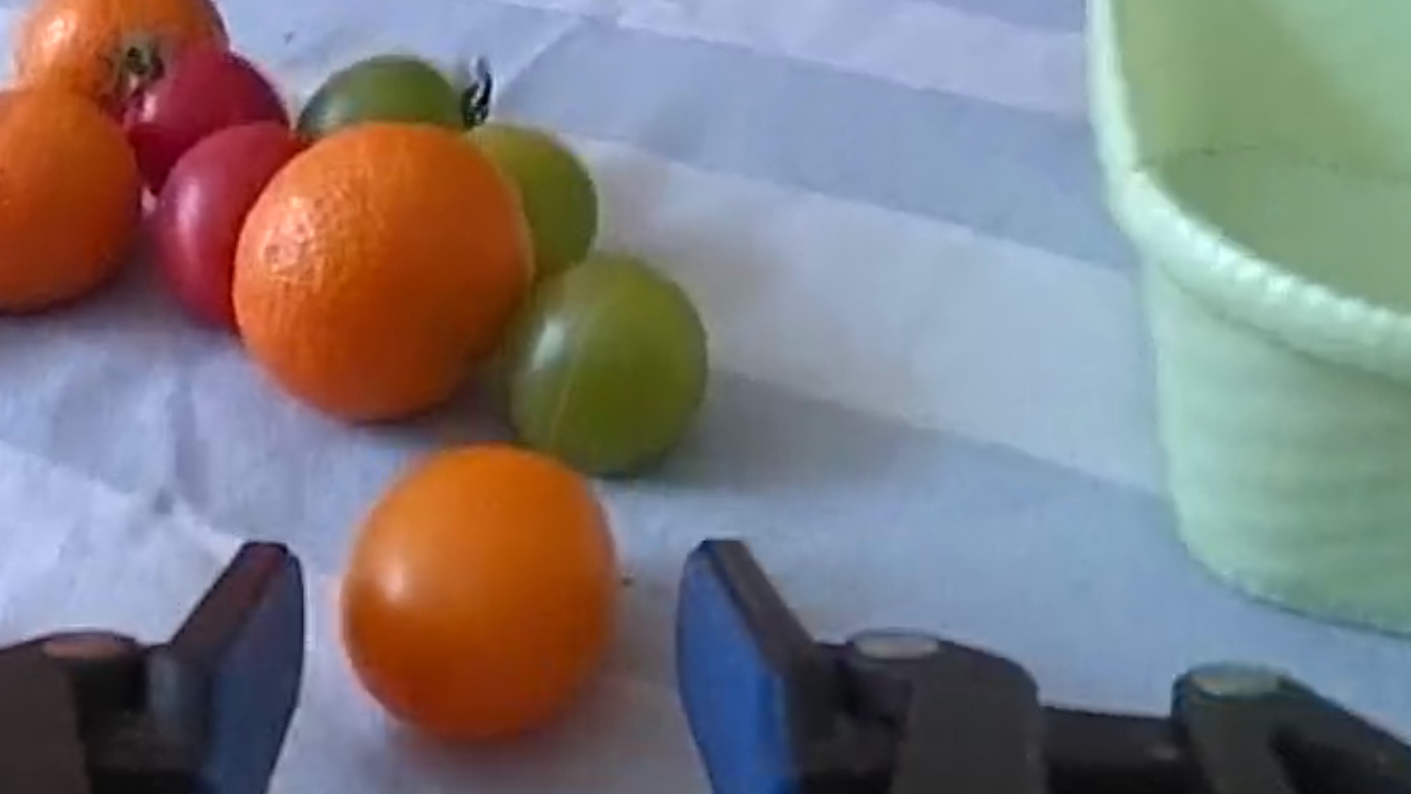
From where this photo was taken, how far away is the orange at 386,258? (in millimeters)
202 mm
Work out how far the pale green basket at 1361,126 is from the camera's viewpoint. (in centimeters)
28.0 cm
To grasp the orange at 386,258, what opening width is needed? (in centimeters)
4.1 cm
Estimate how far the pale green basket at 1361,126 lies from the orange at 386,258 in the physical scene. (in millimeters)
207 mm
